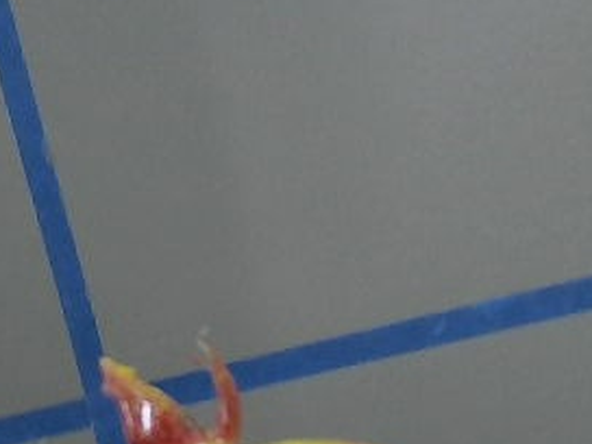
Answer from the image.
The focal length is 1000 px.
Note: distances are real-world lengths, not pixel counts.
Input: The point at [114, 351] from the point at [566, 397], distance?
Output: Somewhere around 5.7 in.
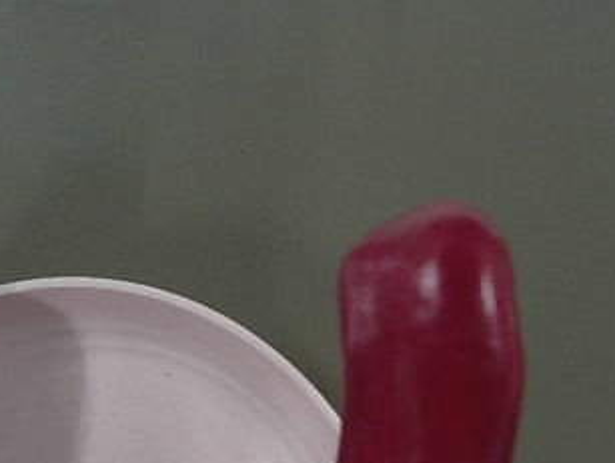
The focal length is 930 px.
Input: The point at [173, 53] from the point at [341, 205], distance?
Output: Somewhere around 3.0 in.
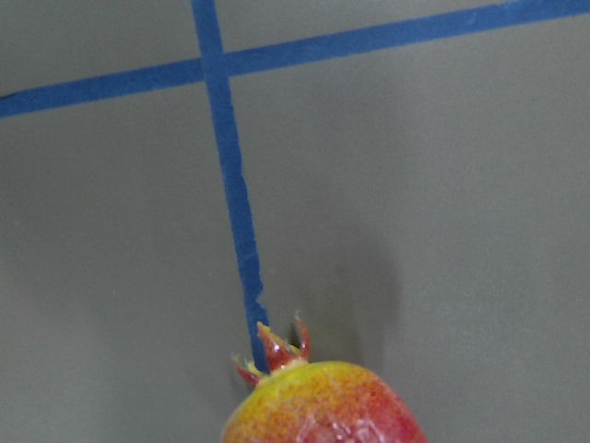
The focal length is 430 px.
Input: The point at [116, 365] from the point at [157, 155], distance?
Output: Somewhere around 3.9 in.
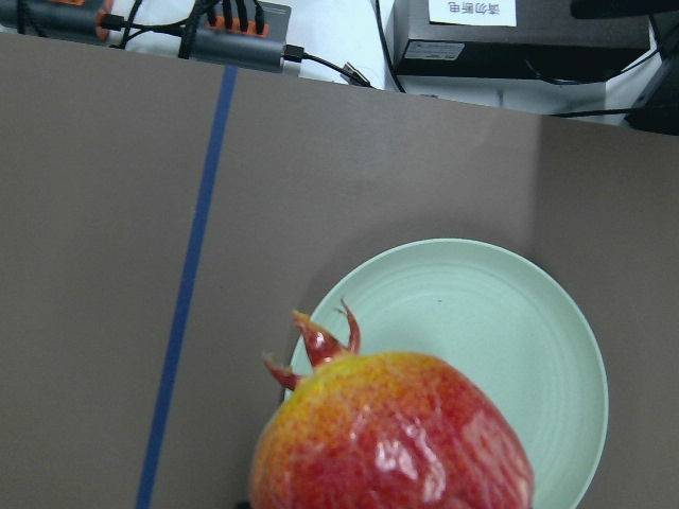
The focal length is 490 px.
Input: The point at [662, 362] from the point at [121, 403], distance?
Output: Somewhere around 14.1 in.
